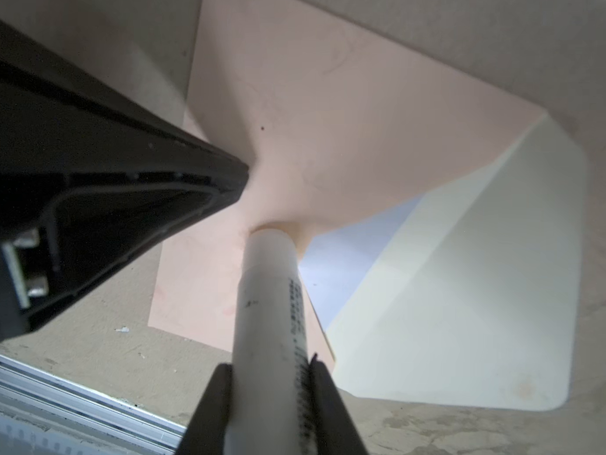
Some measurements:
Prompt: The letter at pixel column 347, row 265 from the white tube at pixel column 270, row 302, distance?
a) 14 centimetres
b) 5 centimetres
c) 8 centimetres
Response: b)

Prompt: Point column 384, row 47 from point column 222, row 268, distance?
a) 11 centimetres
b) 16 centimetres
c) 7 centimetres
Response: a)

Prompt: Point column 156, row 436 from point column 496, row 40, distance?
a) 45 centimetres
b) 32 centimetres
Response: b)

